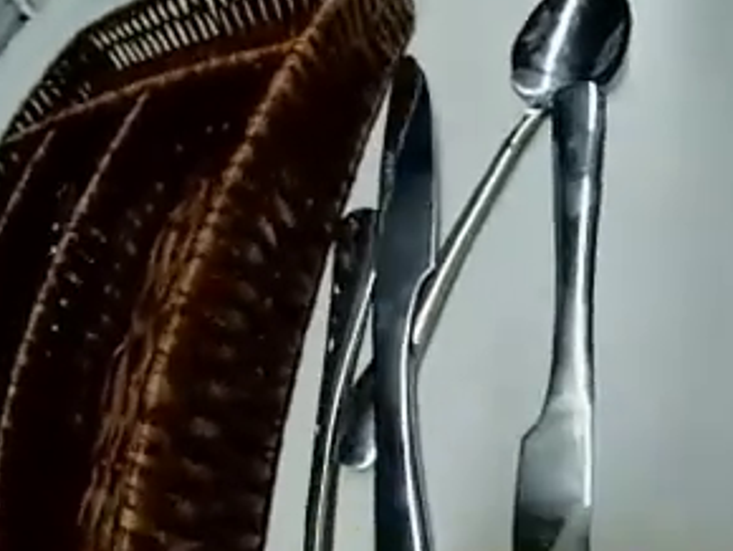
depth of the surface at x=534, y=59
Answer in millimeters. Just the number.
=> 182
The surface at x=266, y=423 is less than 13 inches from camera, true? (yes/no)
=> Yes
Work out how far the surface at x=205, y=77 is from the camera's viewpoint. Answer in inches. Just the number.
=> 7.5
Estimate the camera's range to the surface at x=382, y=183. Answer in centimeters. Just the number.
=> 18.5
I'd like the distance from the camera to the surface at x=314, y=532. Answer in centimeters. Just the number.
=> 13.9
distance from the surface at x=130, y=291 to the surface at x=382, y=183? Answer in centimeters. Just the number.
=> 10.9
